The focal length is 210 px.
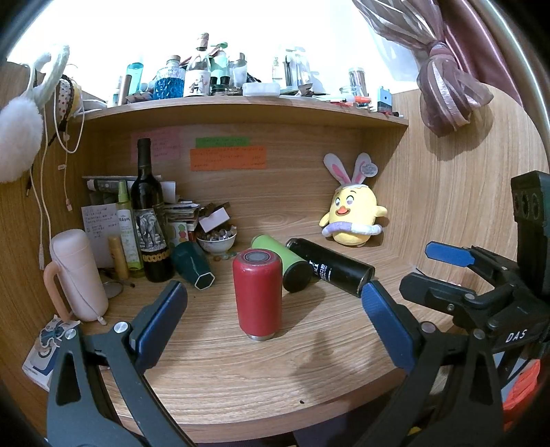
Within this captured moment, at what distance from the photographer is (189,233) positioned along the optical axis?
0.474 m

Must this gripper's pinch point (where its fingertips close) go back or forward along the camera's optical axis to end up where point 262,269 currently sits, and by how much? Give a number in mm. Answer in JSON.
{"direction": "forward", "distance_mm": 101}

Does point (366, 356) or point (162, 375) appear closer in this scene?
point (162, 375)

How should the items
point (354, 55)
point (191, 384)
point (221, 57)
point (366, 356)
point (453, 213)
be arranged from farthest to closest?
point (354, 55)
point (221, 57)
point (453, 213)
point (366, 356)
point (191, 384)

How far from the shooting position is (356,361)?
224 mm

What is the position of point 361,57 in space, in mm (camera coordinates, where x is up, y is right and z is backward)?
(577, 303, -524)

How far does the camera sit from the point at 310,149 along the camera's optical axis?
0.608 m

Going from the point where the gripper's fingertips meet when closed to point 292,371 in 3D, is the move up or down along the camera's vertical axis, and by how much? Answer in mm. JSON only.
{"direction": "down", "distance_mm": 154}

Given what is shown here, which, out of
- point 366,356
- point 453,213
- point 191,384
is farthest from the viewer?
point 453,213

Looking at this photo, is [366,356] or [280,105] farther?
[280,105]

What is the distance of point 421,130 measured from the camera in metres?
0.387

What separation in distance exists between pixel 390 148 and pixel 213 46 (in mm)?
560

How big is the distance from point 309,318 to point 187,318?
20.4 cm

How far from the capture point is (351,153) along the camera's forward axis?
25.46 inches

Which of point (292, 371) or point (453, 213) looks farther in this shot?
point (453, 213)

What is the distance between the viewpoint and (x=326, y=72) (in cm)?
55.4

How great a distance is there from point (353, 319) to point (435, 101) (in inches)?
16.56

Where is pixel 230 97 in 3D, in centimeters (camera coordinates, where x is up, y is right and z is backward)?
(21.5, -7.6, -31.2)

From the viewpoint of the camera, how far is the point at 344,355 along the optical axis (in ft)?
0.780

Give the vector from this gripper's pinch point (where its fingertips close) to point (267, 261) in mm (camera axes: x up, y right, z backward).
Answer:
(-10, -8, -112)

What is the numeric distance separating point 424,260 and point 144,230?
637mm

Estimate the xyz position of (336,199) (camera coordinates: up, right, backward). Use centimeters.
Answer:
(6.6, 17.9, -60.0)

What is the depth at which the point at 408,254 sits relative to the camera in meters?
0.479

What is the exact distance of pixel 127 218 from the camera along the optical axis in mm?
363

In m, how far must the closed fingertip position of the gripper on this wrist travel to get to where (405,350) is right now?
0.089

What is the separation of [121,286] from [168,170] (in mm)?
329

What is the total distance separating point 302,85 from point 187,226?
389 mm
